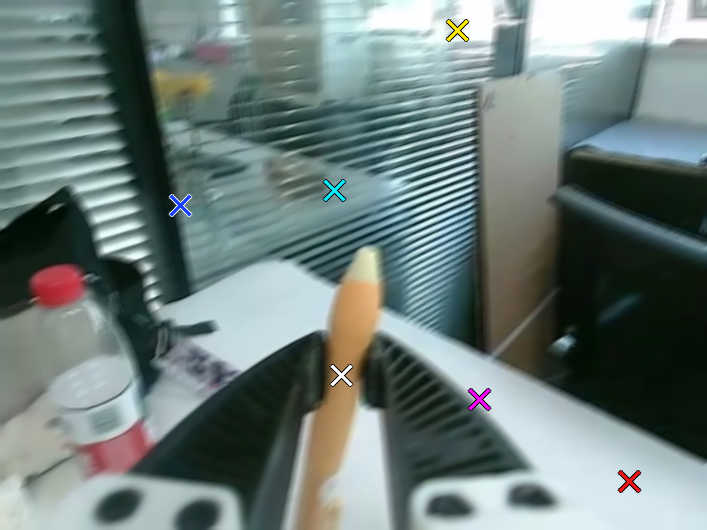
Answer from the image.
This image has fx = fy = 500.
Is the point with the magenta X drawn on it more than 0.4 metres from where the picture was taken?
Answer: Yes.
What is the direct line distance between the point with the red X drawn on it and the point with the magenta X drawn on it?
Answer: About 0.152 metres.
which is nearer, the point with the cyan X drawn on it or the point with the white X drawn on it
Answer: The point with the white X drawn on it.
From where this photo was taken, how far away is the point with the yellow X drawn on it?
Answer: About 1.067 metres.
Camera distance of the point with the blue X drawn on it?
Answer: About 0.747 metres.
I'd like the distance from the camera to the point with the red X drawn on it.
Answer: About 0.447 metres.
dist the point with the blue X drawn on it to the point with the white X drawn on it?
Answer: About 0.680 metres.
